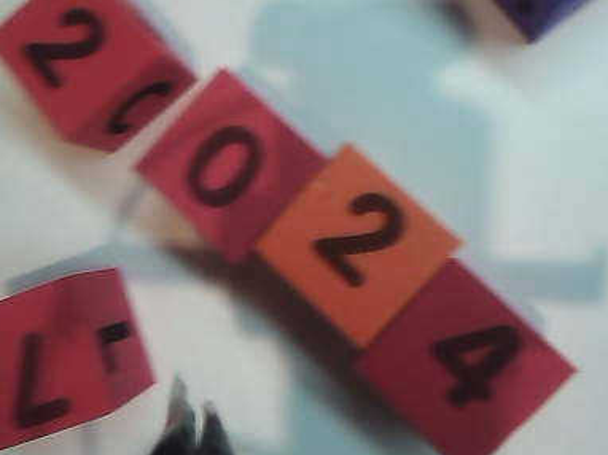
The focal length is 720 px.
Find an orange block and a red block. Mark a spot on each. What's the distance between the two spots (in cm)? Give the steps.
Orange block: at (355, 244), depth ≈ 24.4 cm
Red block: at (97, 69), depth ≈ 26.4 cm
Difference across the image ≈ 11.0 cm
Depth difference = 26.4 - 24.4 = 2.0 cm
Total distance = sqrt(difference across the image^2 + depth difference^2) = sqrt(11.0^2 + 2.0^2) = 11.2 cm
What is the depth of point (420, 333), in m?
0.238
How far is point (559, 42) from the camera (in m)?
0.288
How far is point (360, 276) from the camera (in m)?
0.242
